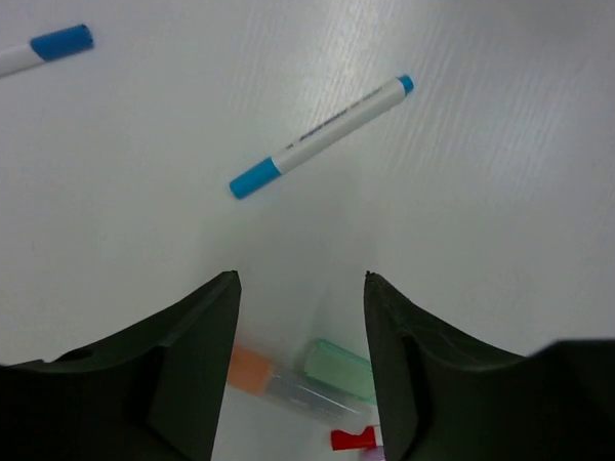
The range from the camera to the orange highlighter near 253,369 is 25.3cm.
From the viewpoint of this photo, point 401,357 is 8.6cm away.
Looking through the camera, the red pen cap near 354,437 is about 27.2cm away.
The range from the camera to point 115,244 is 25.4cm.
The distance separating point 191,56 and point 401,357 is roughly 21.4cm.
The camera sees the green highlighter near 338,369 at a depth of 25.5cm.
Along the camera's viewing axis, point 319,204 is 24.8cm out.
